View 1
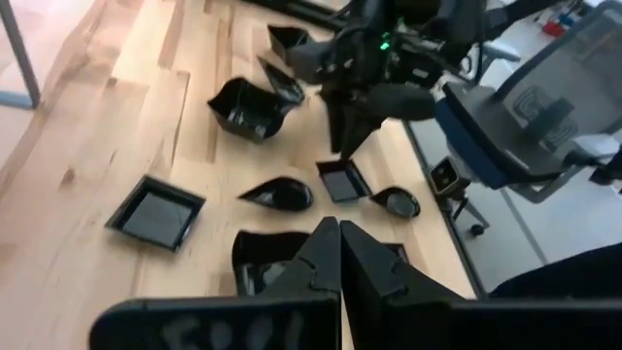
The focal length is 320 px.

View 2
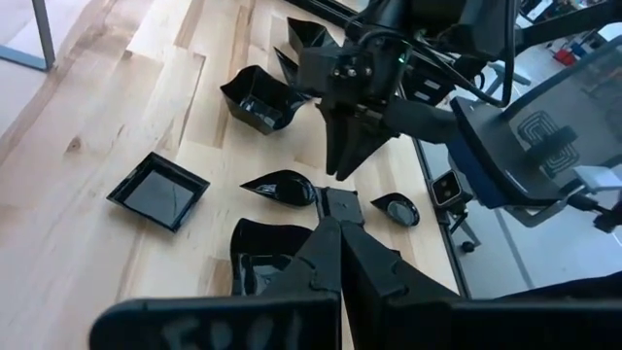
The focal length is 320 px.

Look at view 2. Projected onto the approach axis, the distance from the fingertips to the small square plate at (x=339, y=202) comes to 25.5 cm.
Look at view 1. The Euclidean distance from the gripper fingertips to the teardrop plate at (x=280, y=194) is 25.2 cm.
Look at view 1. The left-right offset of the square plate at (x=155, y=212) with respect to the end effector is 15.8 cm to the left.
